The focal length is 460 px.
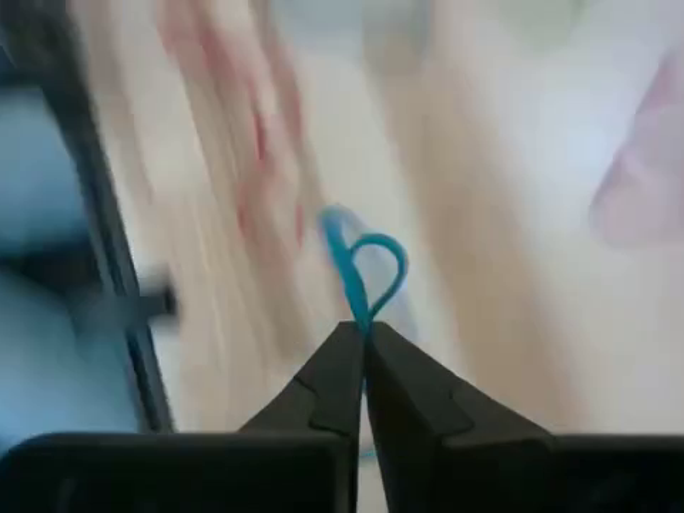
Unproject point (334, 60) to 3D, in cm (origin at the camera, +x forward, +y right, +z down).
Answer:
(21.5, -0.4, -9.1)

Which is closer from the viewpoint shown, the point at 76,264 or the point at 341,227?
the point at 341,227

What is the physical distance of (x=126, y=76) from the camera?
24.2cm

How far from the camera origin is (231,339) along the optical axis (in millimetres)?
221

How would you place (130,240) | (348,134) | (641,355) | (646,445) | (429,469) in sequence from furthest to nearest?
(130,240) > (348,134) > (641,355) > (429,469) > (646,445)

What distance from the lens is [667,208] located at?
18.1 centimetres

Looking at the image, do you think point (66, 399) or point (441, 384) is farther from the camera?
point (66, 399)

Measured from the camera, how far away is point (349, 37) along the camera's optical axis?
214 mm

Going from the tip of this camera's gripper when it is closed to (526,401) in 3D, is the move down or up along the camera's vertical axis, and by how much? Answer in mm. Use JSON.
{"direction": "down", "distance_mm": 39}

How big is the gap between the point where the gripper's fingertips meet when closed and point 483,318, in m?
0.101

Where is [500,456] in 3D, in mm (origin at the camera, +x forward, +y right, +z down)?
(45, 15, 19)

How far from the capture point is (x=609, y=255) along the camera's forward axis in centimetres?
18.5

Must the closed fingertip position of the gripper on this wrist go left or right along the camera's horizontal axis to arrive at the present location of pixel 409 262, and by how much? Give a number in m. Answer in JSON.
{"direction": "right", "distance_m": 0.024}

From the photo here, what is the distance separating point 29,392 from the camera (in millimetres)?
247

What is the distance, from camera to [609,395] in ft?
0.600

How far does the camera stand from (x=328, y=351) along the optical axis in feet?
0.286

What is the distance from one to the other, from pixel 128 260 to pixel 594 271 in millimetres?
216

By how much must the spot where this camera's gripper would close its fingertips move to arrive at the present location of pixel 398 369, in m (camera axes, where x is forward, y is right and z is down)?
(-0.029, 0.005, 0.000)

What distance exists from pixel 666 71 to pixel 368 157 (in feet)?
0.389

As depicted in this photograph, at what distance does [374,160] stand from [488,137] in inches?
1.92

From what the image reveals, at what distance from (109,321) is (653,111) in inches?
10.29

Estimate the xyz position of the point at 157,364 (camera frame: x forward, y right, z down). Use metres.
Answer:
(0.229, -0.094, 0.055)

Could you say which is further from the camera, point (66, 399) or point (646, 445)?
point (66, 399)

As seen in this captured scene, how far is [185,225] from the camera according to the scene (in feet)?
0.753

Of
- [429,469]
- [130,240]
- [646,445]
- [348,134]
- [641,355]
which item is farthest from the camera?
[130,240]

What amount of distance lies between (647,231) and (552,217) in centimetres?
3.4
